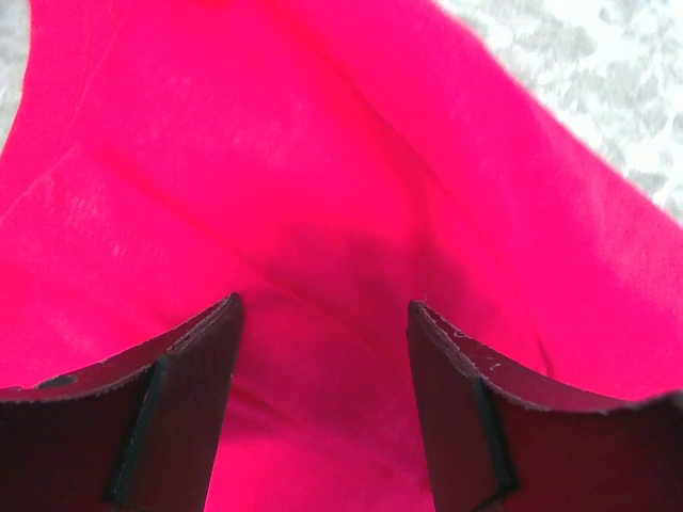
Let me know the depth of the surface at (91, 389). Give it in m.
The camera is 0.069 m from the surface at (91, 389).
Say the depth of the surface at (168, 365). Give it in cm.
It's about 8.8 cm away.
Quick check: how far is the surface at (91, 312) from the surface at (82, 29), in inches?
I'd say 3.9 in.
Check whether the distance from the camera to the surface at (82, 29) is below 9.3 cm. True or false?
False.
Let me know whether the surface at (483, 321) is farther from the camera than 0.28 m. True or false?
False.
